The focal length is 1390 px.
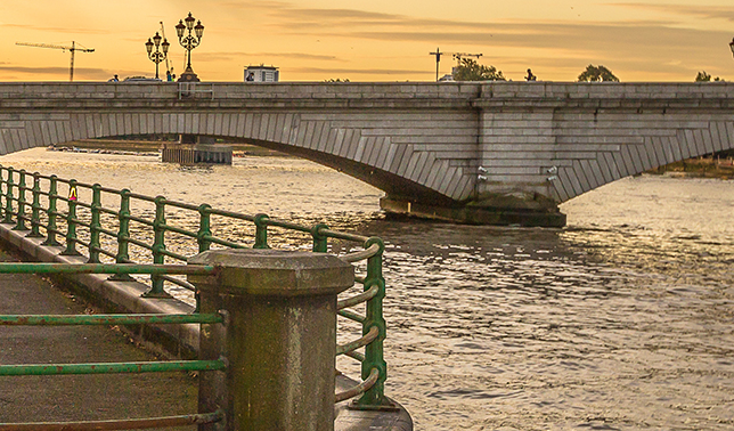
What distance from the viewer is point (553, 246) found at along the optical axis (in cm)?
4474

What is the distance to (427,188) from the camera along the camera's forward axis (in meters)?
54.9

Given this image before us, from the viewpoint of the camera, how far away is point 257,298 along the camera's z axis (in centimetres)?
600

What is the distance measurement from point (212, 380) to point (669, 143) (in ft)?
171

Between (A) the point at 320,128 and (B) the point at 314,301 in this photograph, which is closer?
(B) the point at 314,301

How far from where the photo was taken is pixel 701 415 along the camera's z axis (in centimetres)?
1923

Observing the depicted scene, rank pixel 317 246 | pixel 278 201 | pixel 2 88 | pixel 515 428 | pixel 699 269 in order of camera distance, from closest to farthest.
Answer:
pixel 317 246, pixel 515 428, pixel 699 269, pixel 2 88, pixel 278 201

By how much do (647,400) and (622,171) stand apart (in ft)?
120

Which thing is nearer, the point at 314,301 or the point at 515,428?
the point at 314,301

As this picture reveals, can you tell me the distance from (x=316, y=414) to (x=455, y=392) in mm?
14097

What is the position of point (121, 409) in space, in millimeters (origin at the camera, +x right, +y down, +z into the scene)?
(-1504, 1192, 8431)

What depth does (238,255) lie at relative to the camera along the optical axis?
20.1ft

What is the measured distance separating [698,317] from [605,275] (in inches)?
294

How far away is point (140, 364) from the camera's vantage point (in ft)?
18.4

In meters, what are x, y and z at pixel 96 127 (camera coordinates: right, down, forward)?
(-10.13, -3.33, 51.79)

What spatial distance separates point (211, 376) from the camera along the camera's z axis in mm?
6164

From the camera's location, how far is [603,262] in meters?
40.1

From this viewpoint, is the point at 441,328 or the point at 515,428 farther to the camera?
the point at 441,328

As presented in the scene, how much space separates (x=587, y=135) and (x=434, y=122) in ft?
19.9

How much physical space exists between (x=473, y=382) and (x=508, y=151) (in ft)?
113

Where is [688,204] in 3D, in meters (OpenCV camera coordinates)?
(17.75, -0.56, 79.40)

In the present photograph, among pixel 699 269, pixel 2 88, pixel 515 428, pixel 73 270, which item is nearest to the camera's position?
pixel 73 270

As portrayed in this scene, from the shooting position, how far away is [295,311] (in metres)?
6.02
